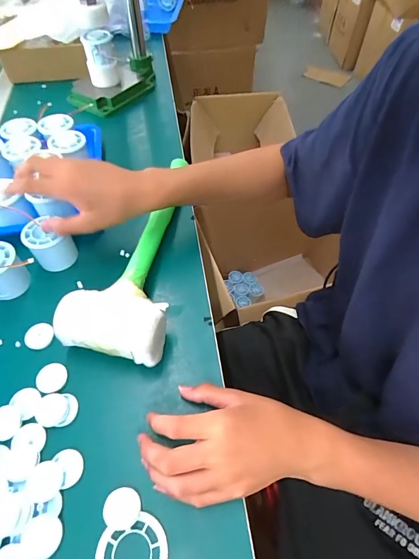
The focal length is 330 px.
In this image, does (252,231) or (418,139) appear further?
(252,231)

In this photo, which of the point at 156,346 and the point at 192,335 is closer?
the point at 156,346

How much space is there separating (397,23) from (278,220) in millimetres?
1244

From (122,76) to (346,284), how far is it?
0.613m

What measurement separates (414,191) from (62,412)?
0.383 metres

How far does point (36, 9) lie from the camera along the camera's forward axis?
0.687 metres

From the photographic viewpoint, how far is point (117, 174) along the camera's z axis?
15.72 inches

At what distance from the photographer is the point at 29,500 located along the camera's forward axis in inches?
11.42

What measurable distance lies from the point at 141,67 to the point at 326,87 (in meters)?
1.743

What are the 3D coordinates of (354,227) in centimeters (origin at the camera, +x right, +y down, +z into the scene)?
(15.2, -5.5, 34.9)

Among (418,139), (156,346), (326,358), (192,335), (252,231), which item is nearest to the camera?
(418,139)

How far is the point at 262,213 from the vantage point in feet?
3.845

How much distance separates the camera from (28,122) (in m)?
0.549

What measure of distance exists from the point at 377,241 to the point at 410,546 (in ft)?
1.228

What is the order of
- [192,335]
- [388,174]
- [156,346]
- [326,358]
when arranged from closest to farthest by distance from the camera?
[388,174], [156,346], [192,335], [326,358]

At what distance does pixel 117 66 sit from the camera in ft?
2.178

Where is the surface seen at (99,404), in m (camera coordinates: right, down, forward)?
(-0.115, 0.131, 0.349)

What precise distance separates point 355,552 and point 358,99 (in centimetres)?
56.1

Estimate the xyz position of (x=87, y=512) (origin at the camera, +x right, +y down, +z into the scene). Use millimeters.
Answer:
(-107, 204, 293)

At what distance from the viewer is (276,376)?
49.4 centimetres

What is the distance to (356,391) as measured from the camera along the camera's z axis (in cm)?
42.1

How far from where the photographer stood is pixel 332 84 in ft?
6.749

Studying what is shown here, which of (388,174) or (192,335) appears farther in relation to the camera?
(192,335)
